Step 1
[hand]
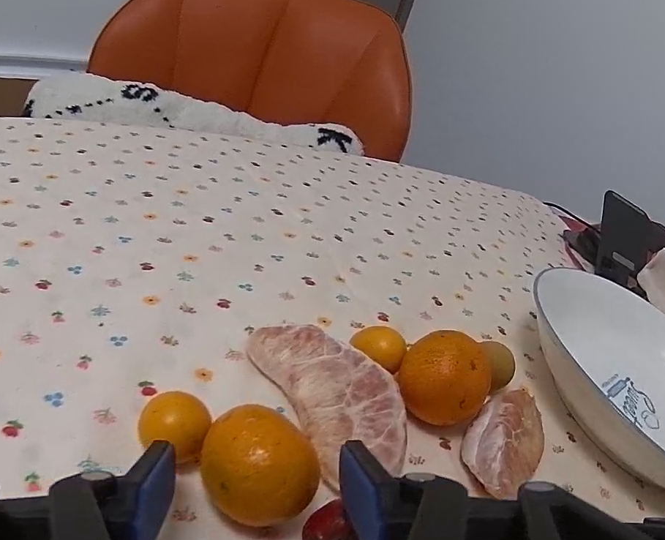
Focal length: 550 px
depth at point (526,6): 1.3m
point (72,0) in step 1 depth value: 1.3m
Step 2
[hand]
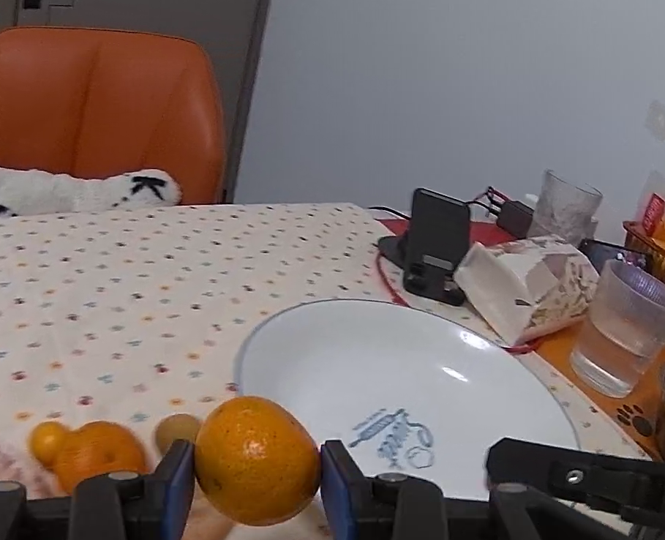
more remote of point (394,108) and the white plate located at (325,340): Point (394,108)
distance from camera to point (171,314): 0.4m
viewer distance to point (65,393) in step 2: 0.3m
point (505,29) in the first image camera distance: 1.3m
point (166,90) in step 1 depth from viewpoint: 0.7m
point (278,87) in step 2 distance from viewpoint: 1.7m
